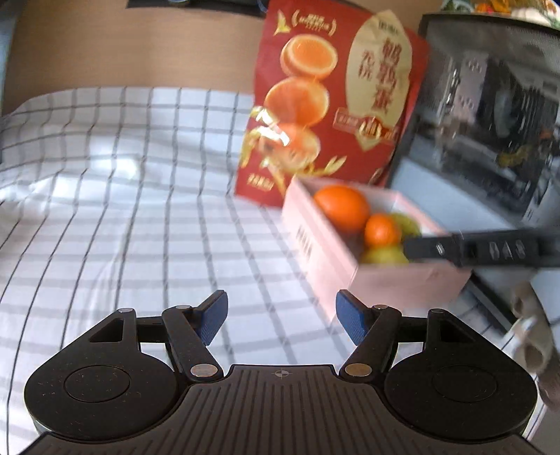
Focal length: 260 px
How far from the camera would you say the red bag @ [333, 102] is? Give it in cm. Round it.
33 centimeters
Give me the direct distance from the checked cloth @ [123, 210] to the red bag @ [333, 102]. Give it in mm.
331 millimeters
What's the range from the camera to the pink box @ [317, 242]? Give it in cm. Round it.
27 centimeters
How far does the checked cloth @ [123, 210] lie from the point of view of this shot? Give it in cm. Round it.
32 centimeters
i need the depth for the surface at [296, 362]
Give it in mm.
192 millimeters
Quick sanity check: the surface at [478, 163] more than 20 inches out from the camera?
no
